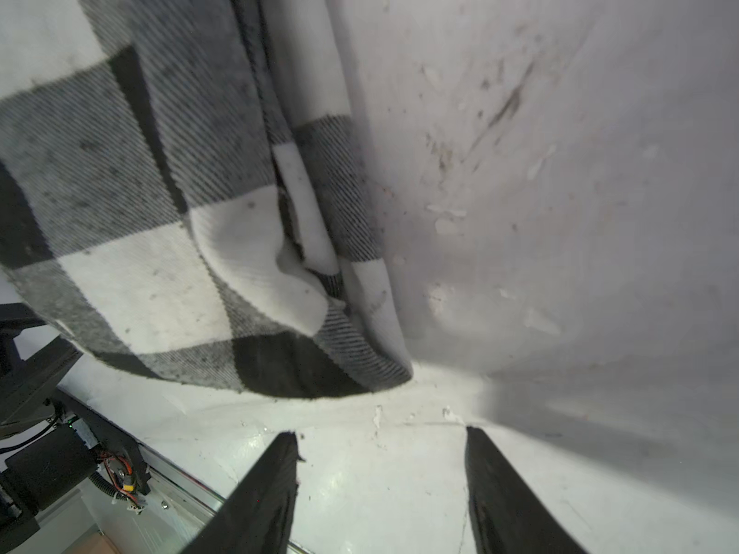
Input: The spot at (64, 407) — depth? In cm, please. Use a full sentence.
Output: The spot at (64, 407) appears at a camera distance of 37.1 cm.
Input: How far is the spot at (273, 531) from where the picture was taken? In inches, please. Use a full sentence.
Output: The camera sees the spot at (273, 531) at a depth of 3.2 in.
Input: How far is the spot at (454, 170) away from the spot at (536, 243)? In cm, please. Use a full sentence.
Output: The segment joining the spot at (454, 170) and the spot at (536, 243) has a length of 2.8 cm.
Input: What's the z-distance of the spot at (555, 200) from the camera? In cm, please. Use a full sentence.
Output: The distance from the camera to the spot at (555, 200) is 7.3 cm.
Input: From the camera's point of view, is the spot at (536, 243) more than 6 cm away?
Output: yes
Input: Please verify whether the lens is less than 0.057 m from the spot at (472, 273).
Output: no
